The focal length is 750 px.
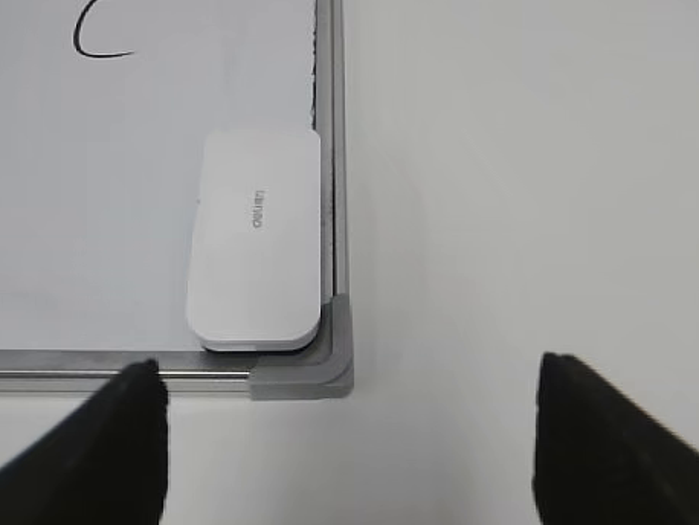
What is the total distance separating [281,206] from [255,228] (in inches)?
0.74

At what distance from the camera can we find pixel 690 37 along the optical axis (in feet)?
1.659

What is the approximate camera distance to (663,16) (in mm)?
517

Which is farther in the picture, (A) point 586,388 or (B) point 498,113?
(B) point 498,113

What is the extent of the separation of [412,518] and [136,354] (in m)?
0.143

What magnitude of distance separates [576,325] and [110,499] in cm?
31.3

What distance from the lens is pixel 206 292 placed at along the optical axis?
1.150 ft

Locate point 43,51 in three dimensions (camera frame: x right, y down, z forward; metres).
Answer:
(-0.186, -0.129, 0.459)

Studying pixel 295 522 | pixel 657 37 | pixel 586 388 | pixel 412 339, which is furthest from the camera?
pixel 657 37

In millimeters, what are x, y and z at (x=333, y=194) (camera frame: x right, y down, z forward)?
(-9, -37, 404)

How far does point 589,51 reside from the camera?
49.2cm

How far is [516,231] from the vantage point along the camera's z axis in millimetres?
405

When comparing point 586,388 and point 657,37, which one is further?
point 657,37

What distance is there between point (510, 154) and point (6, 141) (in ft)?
0.930

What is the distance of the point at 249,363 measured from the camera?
0.339 m

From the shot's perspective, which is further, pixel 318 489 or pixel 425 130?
pixel 425 130

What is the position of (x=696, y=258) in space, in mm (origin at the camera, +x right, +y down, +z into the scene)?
(185, -2, 400)

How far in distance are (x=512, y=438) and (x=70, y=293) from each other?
0.218m

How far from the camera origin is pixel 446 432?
0.338 metres

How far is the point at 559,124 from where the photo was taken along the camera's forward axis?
0.452m

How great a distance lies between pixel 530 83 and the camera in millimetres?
472

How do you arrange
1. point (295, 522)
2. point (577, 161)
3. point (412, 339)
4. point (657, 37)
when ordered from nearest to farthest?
point (295, 522) → point (412, 339) → point (577, 161) → point (657, 37)

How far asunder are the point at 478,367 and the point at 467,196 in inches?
4.15
